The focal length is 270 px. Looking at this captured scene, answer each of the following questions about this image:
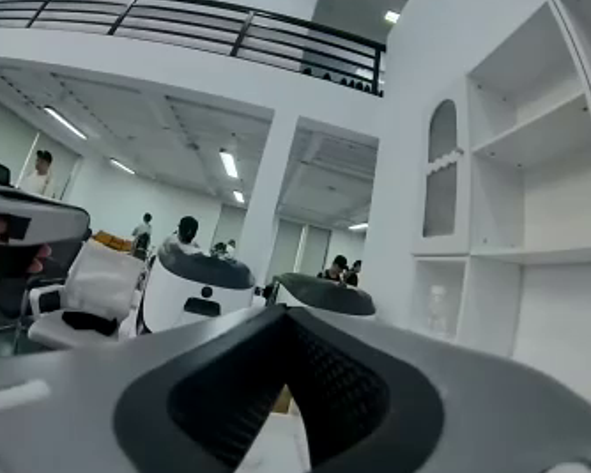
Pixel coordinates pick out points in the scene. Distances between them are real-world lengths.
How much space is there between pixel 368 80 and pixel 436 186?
2.077m

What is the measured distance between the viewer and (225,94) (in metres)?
2.016

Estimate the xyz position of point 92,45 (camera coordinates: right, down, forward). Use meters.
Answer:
(-2.082, -1.828, 1.837)

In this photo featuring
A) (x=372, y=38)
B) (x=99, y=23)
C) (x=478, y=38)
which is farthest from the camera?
(x=372, y=38)

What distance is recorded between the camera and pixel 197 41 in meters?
2.173

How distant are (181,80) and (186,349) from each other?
2.537 metres

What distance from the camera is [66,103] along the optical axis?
305.2 centimetres

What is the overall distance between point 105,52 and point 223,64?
1.273m

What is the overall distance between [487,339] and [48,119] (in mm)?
6660

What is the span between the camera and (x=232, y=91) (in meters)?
2.023

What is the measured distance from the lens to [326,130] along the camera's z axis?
224.2 cm

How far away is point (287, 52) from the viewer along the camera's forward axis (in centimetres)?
231.7

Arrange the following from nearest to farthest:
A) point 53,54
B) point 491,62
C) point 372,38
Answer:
point 491,62 < point 53,54 < point 372,38

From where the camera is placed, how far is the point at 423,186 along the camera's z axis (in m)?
0.948

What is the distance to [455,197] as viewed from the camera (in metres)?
0.762

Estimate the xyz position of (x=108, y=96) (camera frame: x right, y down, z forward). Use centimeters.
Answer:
(-254.3, -177.6, 280.1)

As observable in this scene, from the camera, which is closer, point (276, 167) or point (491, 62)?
point (491, 62)

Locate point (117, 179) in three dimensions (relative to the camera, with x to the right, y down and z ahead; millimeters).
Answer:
(-4107, -1158, 5357)

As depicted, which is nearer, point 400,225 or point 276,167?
point 400,225

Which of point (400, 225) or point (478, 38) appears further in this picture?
point (400, 225)

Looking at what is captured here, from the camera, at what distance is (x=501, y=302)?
2.266 feet

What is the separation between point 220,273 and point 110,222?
5.658 m

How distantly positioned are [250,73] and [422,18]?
5.005 feet
